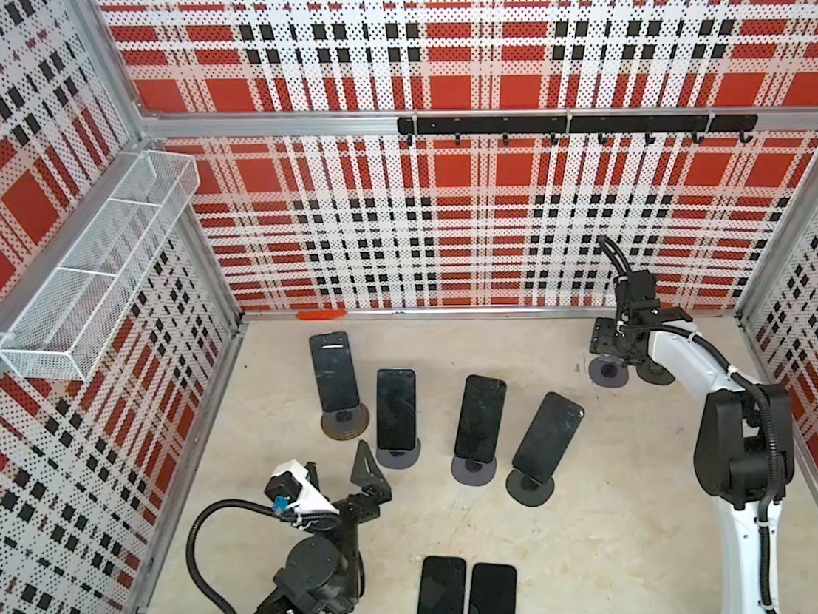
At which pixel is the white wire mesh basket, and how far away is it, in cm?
(57, 329), 69.5 cm
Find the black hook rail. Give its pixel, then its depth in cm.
(456, 126), 89.0 cm
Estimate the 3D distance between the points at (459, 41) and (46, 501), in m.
0.88
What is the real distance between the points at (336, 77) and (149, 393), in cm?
63.2
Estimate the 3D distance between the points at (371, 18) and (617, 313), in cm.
57.6
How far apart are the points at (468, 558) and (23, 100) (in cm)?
88.8
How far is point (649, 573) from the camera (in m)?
0.87
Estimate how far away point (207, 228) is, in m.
1.10
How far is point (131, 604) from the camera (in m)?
0.89
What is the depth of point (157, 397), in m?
0.99
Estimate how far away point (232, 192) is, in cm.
103.2
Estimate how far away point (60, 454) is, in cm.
74.9
